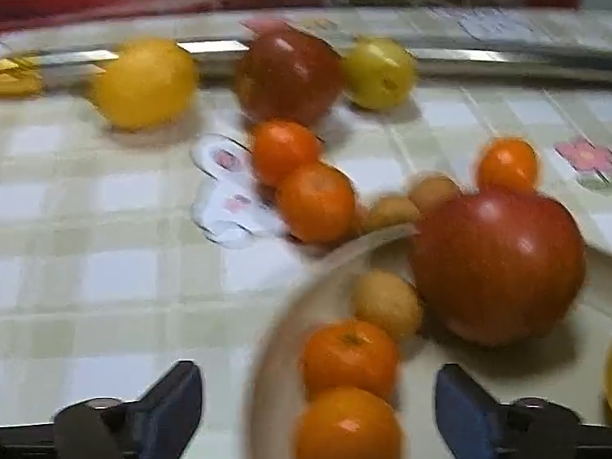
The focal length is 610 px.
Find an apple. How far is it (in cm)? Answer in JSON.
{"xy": [496, 258], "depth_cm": 20.3}
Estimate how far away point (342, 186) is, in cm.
27.5
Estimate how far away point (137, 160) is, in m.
0.331
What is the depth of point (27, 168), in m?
0.321
